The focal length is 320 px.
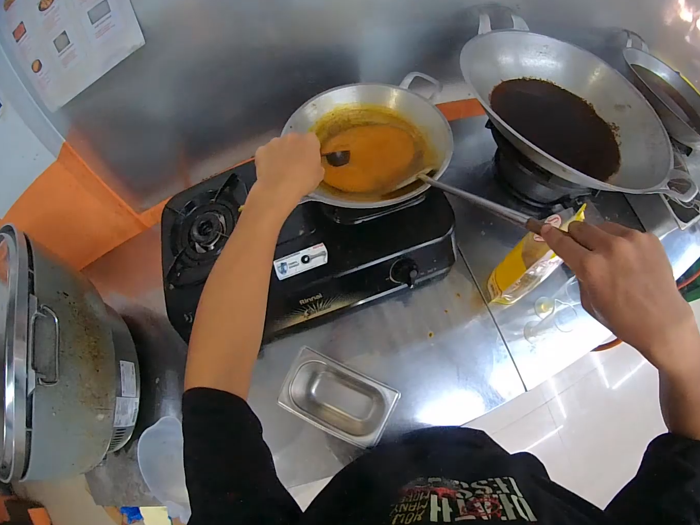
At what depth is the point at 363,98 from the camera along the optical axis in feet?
1.90

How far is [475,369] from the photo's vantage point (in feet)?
1.77

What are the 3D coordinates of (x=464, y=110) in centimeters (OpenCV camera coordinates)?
(35.1, -49.3, 88.4)

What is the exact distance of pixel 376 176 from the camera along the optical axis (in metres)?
0.54

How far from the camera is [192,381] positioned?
0.830ft

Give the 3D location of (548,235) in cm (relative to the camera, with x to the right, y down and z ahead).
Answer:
(17.5, -2.5, 24.2)

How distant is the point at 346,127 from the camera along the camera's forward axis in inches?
23.29

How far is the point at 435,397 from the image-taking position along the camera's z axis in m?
0.53

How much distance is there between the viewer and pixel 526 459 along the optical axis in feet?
1.16

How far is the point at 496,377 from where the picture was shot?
1.734 ft

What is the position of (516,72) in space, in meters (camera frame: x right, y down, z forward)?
(0.377, -0.465, 0.580)

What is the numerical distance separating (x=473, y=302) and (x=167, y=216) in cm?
66.4

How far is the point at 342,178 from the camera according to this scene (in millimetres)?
544
